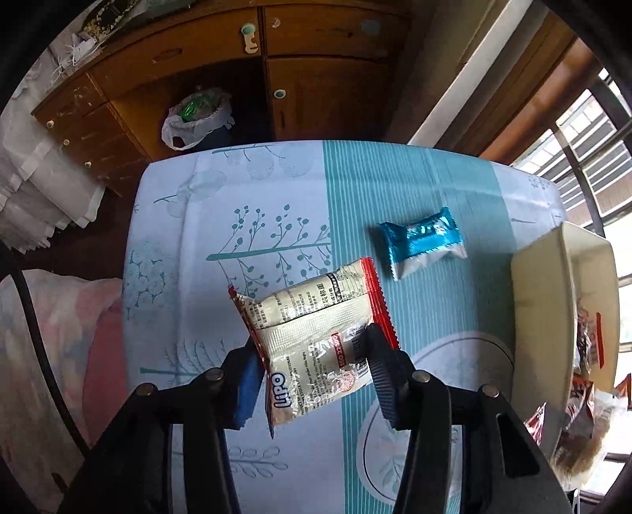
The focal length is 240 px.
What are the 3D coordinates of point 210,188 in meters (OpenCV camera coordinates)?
(-0.100, -0.077, 0.210)

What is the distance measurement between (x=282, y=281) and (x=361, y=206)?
0.097m

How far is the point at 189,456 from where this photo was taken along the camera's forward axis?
4.1 cm

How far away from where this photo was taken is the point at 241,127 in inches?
36.13

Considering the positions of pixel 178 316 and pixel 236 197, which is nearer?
pixel 178 316

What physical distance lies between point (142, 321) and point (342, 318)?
0.607 feet

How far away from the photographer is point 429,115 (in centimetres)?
38.9

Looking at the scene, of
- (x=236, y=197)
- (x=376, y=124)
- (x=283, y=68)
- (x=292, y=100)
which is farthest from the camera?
(x=376, y=124)

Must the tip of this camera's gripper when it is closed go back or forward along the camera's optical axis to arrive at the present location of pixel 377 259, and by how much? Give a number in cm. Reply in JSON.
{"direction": "forward", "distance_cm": 7.2}

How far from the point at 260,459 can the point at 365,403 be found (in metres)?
0.105

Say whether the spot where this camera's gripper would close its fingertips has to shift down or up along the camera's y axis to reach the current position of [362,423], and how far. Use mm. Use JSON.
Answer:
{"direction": "down", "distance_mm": 95}

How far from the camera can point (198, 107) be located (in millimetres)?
754

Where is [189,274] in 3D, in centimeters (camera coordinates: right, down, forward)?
(-10.7, 0.5, 19.1)

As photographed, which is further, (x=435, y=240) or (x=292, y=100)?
(x=292, y=100)

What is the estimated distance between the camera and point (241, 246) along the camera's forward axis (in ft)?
0.651

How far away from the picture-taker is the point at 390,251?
0.192m

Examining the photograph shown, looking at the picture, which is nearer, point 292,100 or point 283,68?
point 283,68

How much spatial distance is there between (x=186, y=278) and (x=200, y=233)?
0.042m

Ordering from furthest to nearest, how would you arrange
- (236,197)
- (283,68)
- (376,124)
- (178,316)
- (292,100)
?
1. (376,124)
2. (292,100)
3. (283,68)
4. (236,197)
5. (178,316)

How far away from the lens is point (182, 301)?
185 millimetres

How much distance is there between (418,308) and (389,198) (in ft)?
0.345

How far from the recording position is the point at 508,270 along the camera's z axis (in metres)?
0.209

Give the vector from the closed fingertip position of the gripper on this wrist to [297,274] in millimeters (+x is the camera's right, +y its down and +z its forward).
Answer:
(-13, -30, 66)

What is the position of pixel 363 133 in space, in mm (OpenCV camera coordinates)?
(168, -463, 730)

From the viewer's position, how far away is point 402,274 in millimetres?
193

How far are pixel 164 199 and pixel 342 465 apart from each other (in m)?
0.304

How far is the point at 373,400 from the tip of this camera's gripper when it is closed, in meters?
0.100
